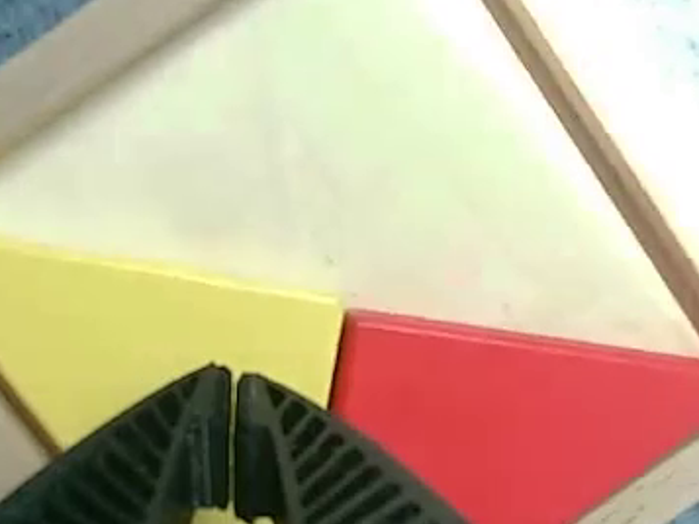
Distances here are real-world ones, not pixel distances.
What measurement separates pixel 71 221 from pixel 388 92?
0.055 meters

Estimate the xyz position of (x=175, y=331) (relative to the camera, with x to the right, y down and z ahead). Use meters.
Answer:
(-0.026, 0.011, 0.133)

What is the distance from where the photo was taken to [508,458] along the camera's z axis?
0.144 metres

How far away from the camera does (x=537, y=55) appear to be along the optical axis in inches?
5.79

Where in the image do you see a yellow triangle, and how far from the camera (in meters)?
(104, 327), 0.132 meters

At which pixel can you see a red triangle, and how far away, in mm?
[506,411], 143 mm

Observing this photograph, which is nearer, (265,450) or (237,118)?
(265,450)

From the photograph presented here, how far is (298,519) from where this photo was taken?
93 mm

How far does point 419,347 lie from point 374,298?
1.2cm

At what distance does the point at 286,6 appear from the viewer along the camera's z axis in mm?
138

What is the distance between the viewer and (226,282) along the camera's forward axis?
136 mm

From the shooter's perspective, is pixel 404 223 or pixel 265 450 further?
pixel 404 223

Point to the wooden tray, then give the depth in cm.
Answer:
(65, 57), 12.8 cm

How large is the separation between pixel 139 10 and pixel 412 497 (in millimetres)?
81

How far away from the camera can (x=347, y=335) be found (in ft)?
0.453

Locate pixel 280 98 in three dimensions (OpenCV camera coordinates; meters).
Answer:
(-0.011, -0.026, 0.139)

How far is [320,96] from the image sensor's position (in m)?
0.140

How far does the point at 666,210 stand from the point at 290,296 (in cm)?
6.6

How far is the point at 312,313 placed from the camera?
13.6 centimetres

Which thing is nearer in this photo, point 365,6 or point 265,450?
point 265,450
